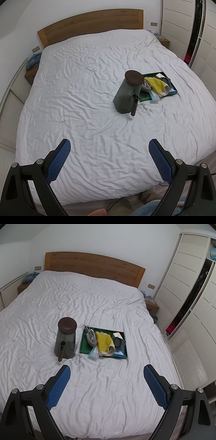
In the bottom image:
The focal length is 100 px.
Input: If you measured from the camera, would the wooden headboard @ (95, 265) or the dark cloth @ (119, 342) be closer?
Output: For the wooden headboard @ (95, 265) versus the dark cloth @ (119, 342), closer to the camera is the dark cloth.
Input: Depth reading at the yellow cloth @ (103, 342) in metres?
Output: The estimated depth of the yellow cloth @ (103, 342) from the camera is 0.63 m.
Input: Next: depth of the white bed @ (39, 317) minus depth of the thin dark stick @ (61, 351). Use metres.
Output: Depth-wise, the white bed @ (39, 317) exceeds the thin dark stick @ (61, 351) by 0.24 m.
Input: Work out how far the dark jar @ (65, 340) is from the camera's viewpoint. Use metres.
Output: The dark jar @ (65, 340) has a depth from the camera of 0.45 m.
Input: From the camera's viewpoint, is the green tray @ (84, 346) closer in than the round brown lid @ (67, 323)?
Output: nope
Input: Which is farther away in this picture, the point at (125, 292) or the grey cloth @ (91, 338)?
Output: Of the point at (125, 292) and the grey cloth @ (91, 338), the one with the larger depth is the point at (125, 292).
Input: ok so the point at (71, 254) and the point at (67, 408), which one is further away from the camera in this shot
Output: In terms of distance to the camera, between the point at (71, 254) and the point at (67, 408) the larger belongs to the point at (71, 254).
